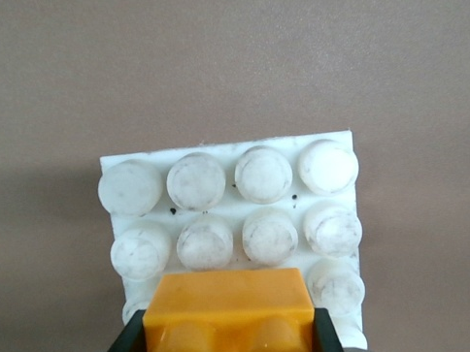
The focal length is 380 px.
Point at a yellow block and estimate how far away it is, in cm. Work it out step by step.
Position in the image: (227, 329)
Opposite edges: (146, 342), (313, 338)
Size in pixels = sqrt((313 - 146)**2 + (342 - 338)**2) = 167 px
True size ~ 6.1 cm
Depth = focal length * true size / size in pixels = 380 * 6.1 / 167 = 13.9 cm
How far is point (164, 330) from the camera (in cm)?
13.4
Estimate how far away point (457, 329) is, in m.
0.221
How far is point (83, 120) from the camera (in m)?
0.187
